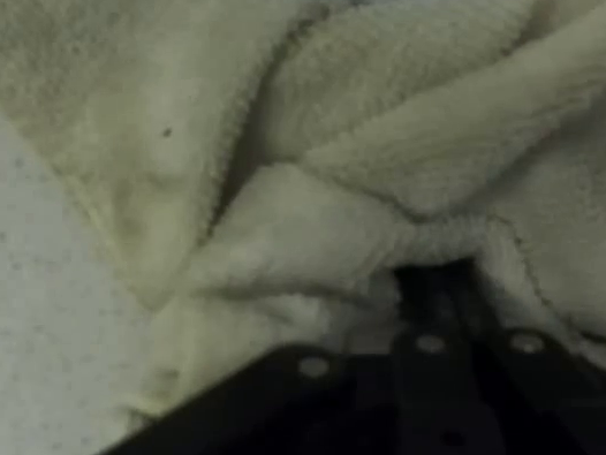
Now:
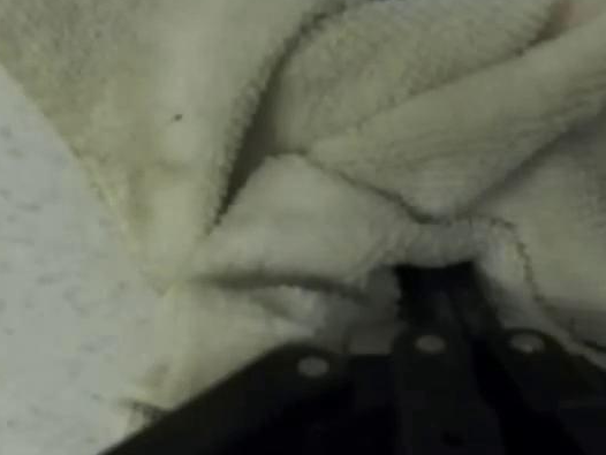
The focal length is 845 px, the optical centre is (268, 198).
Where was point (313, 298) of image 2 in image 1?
moved
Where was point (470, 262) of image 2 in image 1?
moved
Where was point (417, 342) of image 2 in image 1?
on the gripper
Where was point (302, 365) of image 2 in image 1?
on the gripper
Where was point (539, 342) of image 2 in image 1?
on the gripper
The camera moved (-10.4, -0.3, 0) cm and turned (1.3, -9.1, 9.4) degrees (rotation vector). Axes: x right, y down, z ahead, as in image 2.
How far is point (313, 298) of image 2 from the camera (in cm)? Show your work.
In image 1: it moved, so can't triangulate
Depth ≈ 14.6 cm
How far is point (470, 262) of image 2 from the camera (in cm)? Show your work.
In image 1: it moved, so can't triangulate
Depth ≈ 15.7 cm
